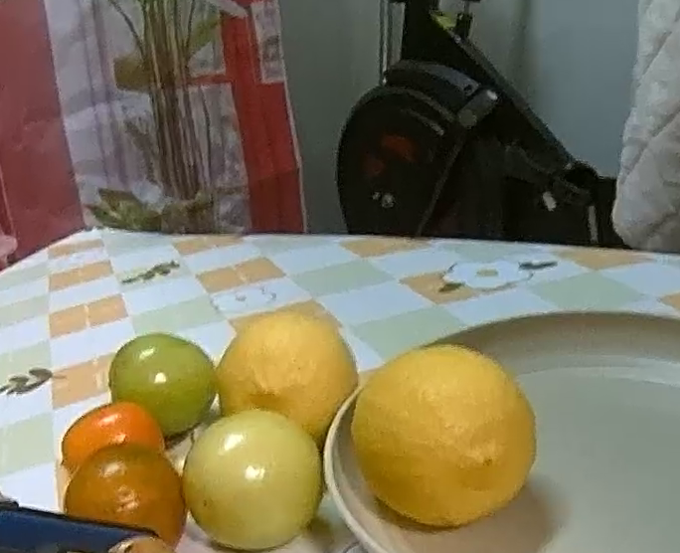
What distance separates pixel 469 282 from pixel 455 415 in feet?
0.81

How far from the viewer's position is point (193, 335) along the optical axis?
0.43 meters

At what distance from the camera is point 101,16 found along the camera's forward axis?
1030 mm

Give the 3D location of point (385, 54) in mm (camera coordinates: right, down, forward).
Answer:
(94, -522, 1679)

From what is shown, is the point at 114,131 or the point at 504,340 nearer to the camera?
the point at 504,340

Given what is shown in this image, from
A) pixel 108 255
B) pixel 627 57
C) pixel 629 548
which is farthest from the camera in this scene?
pixel 627 57

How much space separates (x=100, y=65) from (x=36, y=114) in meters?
0.12

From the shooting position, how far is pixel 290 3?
5.175 ft

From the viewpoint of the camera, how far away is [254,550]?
0.778ft

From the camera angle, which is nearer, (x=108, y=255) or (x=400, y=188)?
(x=108, y=255)

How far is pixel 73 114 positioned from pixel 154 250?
532mm

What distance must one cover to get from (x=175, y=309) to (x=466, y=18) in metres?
0.95

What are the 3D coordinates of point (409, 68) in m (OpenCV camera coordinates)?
(0.118, -0.388, 1.330)

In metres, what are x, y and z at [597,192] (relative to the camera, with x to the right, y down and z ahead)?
(0.361, -0.132, 1.021)

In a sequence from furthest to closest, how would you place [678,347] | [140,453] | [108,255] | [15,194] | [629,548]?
[15,194]
[108,255]
[678,347]
[140,453]
[629,548]

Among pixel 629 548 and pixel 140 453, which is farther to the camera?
pixel 140 453

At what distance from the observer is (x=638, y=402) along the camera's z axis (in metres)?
0.28

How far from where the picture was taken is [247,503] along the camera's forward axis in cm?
22.2

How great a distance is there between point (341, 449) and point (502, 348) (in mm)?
101

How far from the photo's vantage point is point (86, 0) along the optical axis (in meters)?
1.01

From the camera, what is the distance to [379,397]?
9.05 inches

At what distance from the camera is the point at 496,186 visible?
4.162 feet

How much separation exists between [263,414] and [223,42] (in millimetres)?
1018
